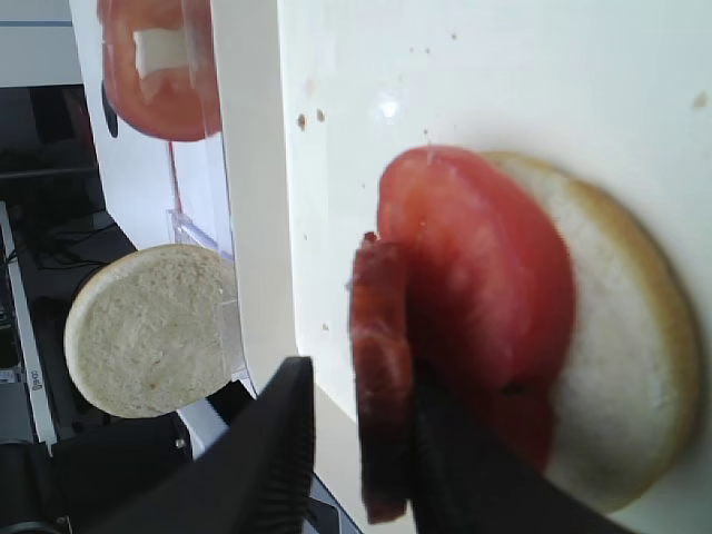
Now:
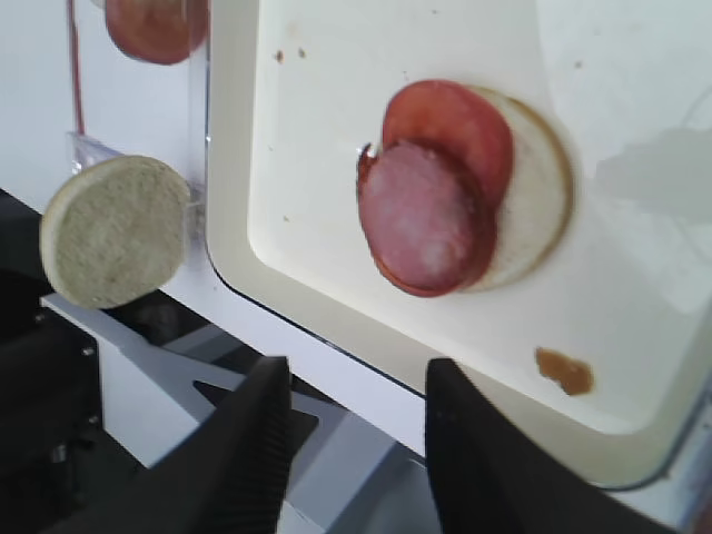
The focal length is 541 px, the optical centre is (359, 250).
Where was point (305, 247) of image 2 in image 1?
[346, 368]
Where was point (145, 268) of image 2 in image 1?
[192, 371]
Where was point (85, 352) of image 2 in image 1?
[177, 443]
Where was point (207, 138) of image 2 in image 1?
[231, 227]
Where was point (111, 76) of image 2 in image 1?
[194, 152]
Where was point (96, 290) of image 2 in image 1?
[132, 398]
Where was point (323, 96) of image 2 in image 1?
[345, 172]
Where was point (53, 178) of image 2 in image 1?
hidden
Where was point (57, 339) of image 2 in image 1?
[155, 422]
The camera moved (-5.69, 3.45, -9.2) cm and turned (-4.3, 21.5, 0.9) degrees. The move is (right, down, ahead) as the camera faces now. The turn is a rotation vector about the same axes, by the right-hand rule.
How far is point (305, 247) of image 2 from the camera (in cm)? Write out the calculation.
Match in image 1: (346, 368)
Lens distortion: small
With the camera's turn undone = (346, 368) rotated by (4.3, -21.5, -0.9) degrees = (134, 336)
Disparity in x = 134 - 305 = -171 px
Pixels from centre = 134 - 359 = -225 px
Depth = (focal length * move right - pixels from centre * move ahead) / disparity = (541 * (-5.69) - (-225) * (-9.2)) / (-171) = (-3078.29 - 2070) / (-171) = -5148.29 / (-171) = 30.1 cm
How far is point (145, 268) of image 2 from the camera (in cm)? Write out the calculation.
Match in image 1: (192, 371)
Lens distortion: small
With the camera's turn undone = (192, 371) rotated by (4.3, -21.5, -0.9) degrees = (-66, 355)
Disparity in x = -66 - 145 = -211 px
Pixels from centre = -66 - 359 = -425 px
Depth = (focal length * move right - pixels from centre * move ahead) / disparity = (541 * (-5.69) - (-425) * (-9.2)) / (-211) = (-3078.29 - 3910) / (-211) = -6988.29 / (-211) = 33.1 cm
